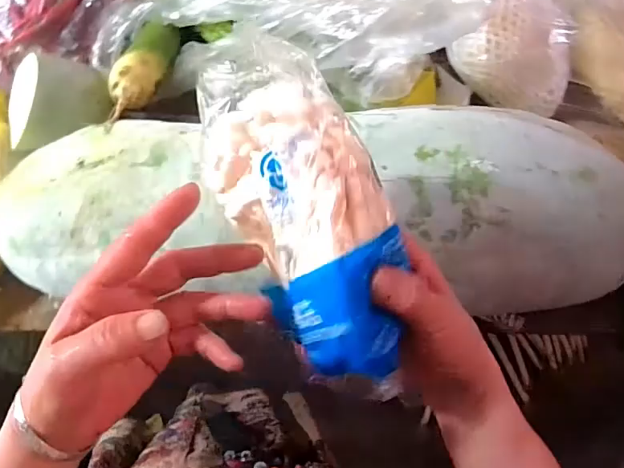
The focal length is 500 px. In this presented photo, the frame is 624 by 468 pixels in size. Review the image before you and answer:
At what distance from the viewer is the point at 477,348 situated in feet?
0.98

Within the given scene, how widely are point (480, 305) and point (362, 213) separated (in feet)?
0.70

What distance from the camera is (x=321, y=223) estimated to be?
9.92 inches

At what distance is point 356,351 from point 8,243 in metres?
0.38

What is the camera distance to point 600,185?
410 mm

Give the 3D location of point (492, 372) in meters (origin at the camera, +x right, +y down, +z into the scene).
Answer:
(0.124, 0.089, 0.306)

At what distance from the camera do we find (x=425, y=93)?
0.51m

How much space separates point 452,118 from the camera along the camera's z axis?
0.42m

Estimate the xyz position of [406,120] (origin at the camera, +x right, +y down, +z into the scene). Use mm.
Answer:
(85, -98, 419)

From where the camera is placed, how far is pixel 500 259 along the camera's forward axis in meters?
0.40

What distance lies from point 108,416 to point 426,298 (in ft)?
0.64

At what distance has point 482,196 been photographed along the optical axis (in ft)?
1.29

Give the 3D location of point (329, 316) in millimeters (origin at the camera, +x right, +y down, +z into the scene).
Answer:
(10, 42, 254)

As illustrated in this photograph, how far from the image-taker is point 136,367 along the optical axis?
0.27 m

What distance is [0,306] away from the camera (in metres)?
0.54
